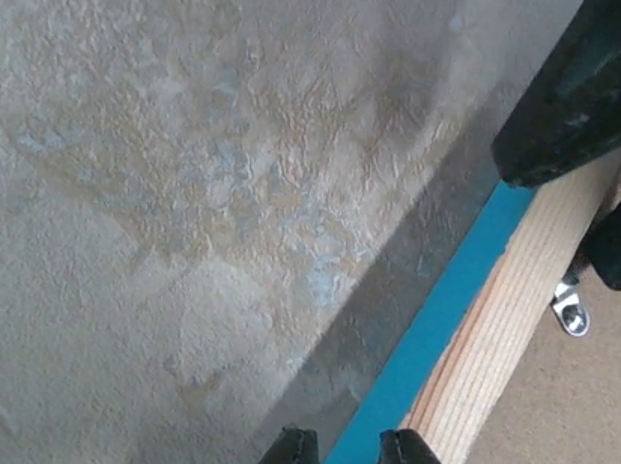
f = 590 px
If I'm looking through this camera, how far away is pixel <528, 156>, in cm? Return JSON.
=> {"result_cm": 10}
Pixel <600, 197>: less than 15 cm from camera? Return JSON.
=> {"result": true}
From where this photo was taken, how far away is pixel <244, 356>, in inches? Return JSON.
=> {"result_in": 4}
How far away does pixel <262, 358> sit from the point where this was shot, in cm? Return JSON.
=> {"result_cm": 11}
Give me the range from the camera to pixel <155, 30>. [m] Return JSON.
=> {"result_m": 0.12}
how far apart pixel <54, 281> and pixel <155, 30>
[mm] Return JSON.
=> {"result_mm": 52}
